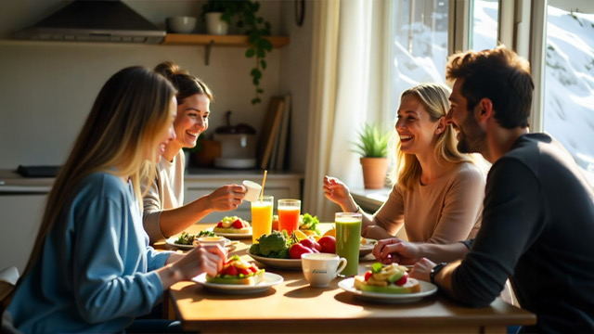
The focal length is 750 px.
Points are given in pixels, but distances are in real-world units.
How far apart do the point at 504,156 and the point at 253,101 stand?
3.35m

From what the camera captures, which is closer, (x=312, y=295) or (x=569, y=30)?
(x=312, y=295)

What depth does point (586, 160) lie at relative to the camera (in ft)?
8.30

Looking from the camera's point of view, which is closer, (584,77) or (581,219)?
(581,219)

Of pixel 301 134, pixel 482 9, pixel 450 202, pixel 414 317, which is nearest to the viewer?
pixel 414 317

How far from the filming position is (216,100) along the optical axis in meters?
4.92

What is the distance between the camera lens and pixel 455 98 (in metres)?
1.82

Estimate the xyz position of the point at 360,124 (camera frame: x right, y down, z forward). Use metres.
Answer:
(0.33, -0.22, 3.93)

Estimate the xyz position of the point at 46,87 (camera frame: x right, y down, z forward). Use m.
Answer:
(-1.57, -0.50, 4.68)

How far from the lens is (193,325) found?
146cm

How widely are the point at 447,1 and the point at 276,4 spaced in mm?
1791

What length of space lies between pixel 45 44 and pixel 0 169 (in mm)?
819

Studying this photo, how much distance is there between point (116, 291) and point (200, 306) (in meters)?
0.18

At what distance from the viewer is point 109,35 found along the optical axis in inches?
170

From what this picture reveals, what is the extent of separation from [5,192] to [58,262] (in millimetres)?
2640

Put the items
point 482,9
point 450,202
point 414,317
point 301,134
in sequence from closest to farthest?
point 414,317
point 450,202
point 482,9
point 301,134

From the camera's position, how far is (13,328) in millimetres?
1520

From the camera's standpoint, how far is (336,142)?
12.7ft

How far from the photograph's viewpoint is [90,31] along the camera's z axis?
4254mm

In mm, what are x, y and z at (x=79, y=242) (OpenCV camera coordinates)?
(-445, 155, 1525)

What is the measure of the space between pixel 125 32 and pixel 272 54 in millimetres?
1074

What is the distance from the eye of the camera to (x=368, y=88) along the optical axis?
4.08 metres

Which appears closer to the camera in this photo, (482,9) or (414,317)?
(414,317)
